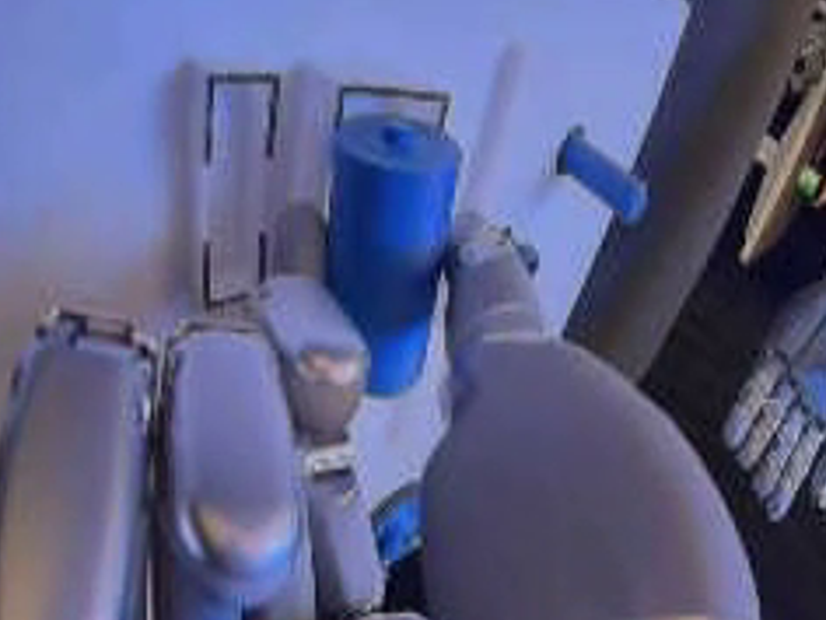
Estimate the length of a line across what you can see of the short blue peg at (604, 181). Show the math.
Physical size ~ 4.2 cm
Edge pixels: (561, 144), (643, 215)
Size in pixels = sqrt((643 - 561)**2 + (215 - 144)**2) = 108 px
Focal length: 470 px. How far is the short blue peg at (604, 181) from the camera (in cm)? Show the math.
Depth = focal length * physical size / size in pixels = 470 * 4.2 / 108 = 18.3 cm
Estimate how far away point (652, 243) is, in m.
0.338
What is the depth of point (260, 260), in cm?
13.5
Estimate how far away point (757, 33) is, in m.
0.277
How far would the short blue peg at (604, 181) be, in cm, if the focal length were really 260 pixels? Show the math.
Depth = focal length * physical size / size in pixels = 260 * 4.2 / 108 = 10.1 cm
